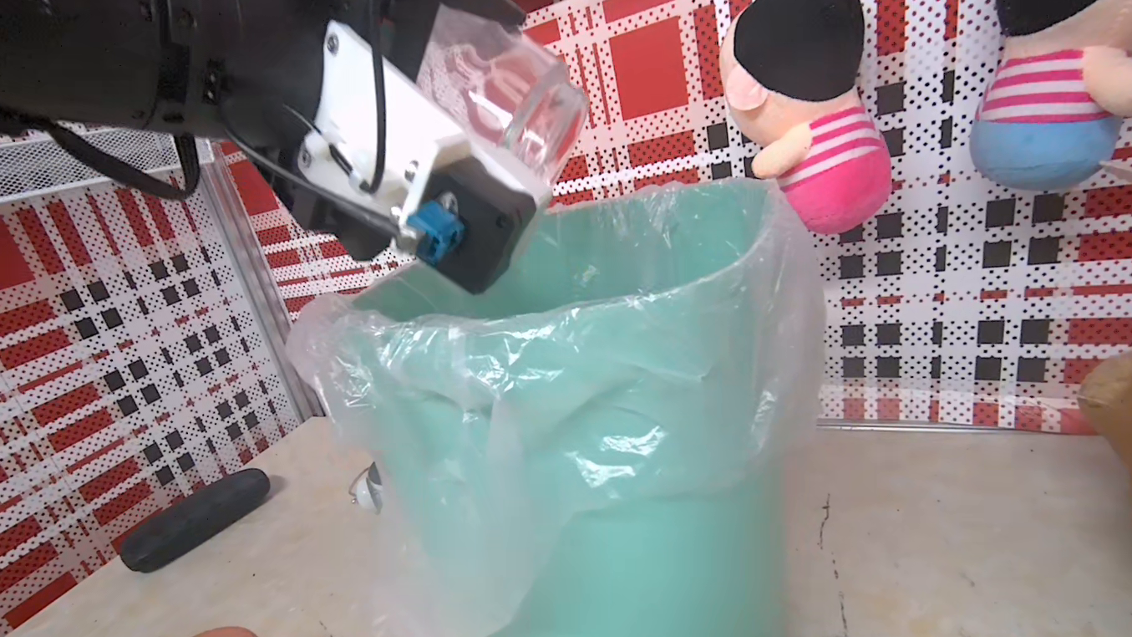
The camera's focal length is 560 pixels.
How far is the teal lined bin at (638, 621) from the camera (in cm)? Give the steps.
Physical size ≈ 20.1 cm
Edge pixels: (412, 578), (815, 427)
Size in pixels = sqrt((815 - 412)^2 + (578 - 427)^2) = 430 px
Distance = focal length * physical size / size in pixels = 560 * 20.1 / 430 = 26.2 cm
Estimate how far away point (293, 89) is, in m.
0.192
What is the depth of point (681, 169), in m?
0.569
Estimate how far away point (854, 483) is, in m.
0.476
